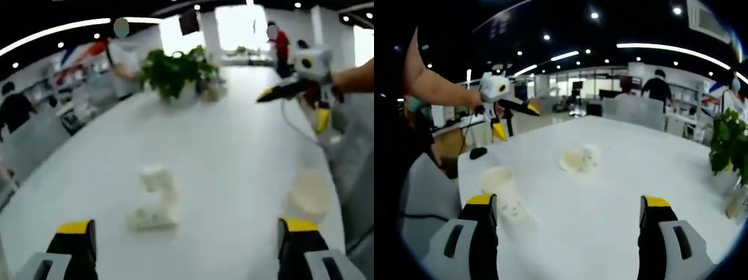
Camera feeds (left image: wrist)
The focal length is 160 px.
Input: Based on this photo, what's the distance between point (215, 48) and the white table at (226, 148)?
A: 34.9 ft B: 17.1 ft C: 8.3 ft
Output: B
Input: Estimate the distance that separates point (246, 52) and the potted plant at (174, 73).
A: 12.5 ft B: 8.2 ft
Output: A
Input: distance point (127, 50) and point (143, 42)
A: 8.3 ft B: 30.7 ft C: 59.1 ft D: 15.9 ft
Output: D
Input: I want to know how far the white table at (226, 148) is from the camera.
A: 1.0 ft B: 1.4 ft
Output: B
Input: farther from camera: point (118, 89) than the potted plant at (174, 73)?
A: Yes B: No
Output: A
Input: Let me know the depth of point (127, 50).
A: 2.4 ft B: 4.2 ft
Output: B
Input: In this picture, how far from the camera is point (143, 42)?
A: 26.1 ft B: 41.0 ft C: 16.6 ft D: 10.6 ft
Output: C
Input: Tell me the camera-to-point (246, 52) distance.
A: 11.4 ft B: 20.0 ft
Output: A
